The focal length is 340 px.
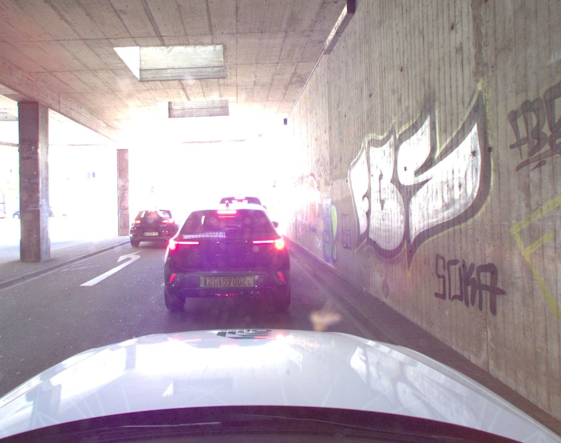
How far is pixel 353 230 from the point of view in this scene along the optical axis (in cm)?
622

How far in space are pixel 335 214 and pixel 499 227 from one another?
14.5 feet

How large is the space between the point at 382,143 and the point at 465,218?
196 cm

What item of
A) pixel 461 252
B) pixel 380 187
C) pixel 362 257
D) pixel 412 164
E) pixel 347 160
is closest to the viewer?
pixel 461 252

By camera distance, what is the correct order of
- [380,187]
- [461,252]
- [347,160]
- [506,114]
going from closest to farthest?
[506,114] → [461,252] → [380,187] → [347,160]

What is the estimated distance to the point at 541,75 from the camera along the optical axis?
2.43m

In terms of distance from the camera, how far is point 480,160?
3038 mm

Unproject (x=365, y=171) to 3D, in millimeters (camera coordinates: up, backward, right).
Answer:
(815, -5559, 1328)

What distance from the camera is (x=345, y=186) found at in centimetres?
652

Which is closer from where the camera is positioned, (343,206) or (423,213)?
(423,213)

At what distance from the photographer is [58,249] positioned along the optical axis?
33.7 ft

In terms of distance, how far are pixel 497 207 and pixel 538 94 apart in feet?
2.82

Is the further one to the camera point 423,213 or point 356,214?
point 356,214

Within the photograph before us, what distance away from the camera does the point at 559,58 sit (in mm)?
2330

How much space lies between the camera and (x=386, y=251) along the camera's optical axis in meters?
4.91

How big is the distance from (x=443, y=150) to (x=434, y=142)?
6.0 inches

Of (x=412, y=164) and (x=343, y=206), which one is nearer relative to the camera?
(x=412, y=164)

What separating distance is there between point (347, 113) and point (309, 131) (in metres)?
3.28

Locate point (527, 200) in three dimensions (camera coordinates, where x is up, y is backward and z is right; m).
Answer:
(0.16, -2.61, 1.73)

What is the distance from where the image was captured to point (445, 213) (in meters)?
3.56

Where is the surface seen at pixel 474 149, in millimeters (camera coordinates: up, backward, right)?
(629, -3097, 1648)

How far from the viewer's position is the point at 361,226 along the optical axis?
5879 mm

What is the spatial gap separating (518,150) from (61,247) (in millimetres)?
13356
